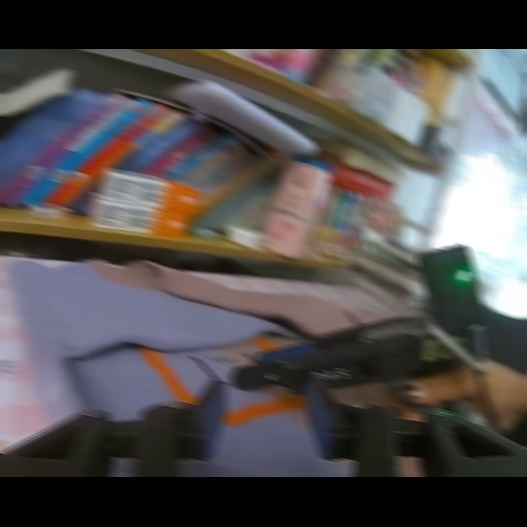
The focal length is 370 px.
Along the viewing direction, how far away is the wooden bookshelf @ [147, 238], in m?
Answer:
0.534 m
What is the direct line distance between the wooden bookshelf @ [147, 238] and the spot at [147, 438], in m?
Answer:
0.484 m
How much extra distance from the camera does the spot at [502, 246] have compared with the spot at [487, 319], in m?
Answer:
1.357 m
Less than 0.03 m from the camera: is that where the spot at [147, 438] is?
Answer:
No
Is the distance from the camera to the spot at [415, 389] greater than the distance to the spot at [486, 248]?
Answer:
No
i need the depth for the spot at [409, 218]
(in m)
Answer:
0.904 m
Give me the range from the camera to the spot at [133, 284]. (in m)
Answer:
0.417 m
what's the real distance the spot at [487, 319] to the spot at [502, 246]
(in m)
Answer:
1.728 m
